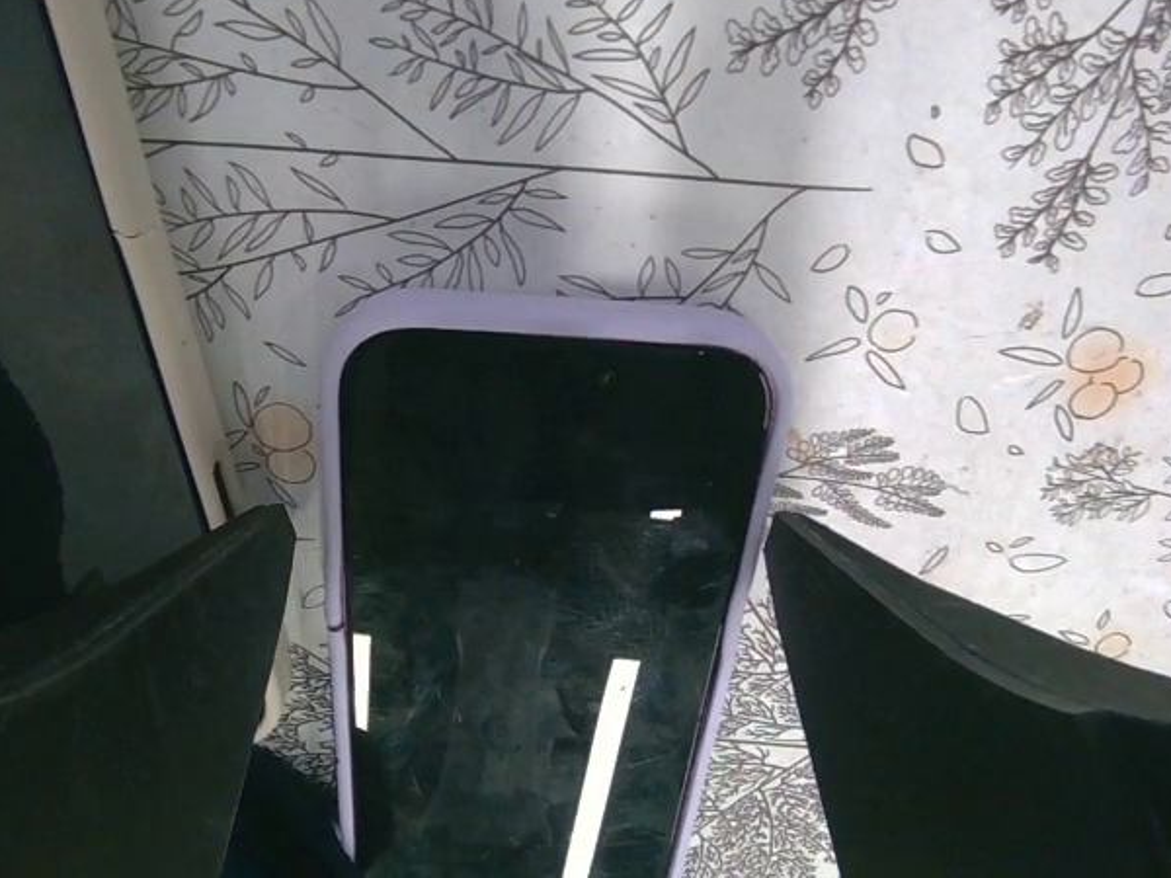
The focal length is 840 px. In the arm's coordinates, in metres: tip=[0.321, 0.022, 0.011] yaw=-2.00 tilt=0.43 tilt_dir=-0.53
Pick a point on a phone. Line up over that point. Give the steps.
Phone: at (555, 428)
Going straight down, the gripper lands at: (532, 524)
Error right in the picture ~ 0.003 m
Error up in the picture ~ 0.021 m
Picture right, in the arm's axes = (cos(yaw), sin(yaw)) = (cos(-2.00), sin(-2.00)) = (-0.416, -0.909)
Picture up, in the arm's axes = (-sin(yaw), cos(yaw)) = (0.909, -0.416)
Move = error right * picture right + error up * picture up = 0.003 * (-0.416, -0.909) + 0.021 * (0.909, -0.416) = (0.018, -0.011) m
New position = tip + move = (0.321, 0.022) + (0.018, -0.011) = (0.339, 0.011) m
Length of the move = sqrt(0.018**2 + (-0.011)**2) = 0.021 m
Lined up before moving (within 0.02 m)? 0.021 >= 0.02, so no
